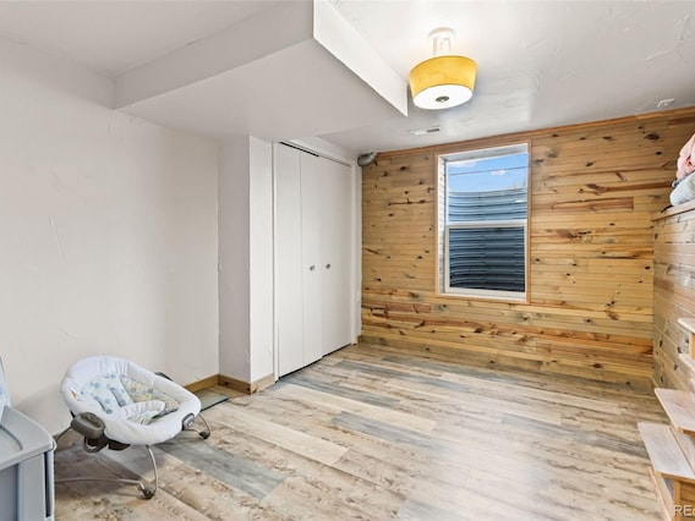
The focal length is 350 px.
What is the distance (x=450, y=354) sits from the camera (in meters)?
3.68

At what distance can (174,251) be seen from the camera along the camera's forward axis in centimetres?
272

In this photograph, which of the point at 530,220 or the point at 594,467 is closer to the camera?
the point at 594,467

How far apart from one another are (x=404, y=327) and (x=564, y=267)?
5.71ft

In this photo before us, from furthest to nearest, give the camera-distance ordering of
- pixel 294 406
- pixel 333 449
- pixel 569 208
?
pixel 569 208
pixel 294 406
pixel 333 449

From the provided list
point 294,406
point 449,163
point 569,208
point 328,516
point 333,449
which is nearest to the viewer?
point 328,516

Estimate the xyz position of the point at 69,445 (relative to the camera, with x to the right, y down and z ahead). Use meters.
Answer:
(-1.65, 1.10, 2.14)

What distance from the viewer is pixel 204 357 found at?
2.95 m

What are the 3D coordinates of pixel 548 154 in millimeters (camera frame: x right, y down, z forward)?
(1876, -985, 3161)

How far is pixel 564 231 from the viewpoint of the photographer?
3110 millimetres

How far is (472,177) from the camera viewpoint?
371 centimetres

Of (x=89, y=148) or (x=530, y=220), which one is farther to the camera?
(x=530, y=220)

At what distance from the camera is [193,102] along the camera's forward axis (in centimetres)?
218

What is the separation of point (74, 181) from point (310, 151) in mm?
1932

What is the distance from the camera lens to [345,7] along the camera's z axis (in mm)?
1597

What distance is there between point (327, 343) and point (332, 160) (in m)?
1.99

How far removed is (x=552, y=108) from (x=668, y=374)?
2140 mm

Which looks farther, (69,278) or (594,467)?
(69,278)

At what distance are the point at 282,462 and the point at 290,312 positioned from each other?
152cm

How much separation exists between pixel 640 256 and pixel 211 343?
370 centimetres

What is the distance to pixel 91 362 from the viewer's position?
6.93 feet

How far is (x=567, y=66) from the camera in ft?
6.76

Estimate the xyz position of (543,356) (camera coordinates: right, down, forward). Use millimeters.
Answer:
(1867, 912, 3226)
